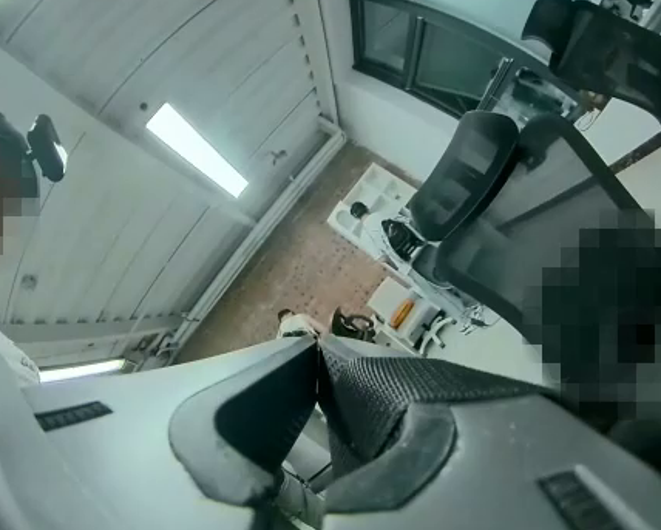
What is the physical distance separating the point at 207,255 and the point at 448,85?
3.56m

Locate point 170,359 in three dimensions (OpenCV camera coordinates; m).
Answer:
(-2.513, 1.608, 3.251)

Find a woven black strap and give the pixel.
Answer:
(473, 374)

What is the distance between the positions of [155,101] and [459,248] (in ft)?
6.51

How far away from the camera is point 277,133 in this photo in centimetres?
242.7

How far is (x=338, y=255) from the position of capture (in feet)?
10.35

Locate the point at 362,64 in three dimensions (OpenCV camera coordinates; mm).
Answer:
(412, -2325, 2112)

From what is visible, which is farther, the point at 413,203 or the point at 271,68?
the point at 271,68

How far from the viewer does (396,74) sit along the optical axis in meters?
2.05

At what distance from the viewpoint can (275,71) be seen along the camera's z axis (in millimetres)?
1736

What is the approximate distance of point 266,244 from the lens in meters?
3.28

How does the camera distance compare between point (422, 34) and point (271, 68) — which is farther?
point (271, 68)

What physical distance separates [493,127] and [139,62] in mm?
1873

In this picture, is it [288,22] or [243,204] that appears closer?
[288,22]

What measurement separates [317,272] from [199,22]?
2918mm

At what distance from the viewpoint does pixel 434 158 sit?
2.38 meters

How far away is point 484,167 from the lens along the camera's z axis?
1.568ft

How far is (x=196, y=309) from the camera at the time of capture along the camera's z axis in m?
2.90
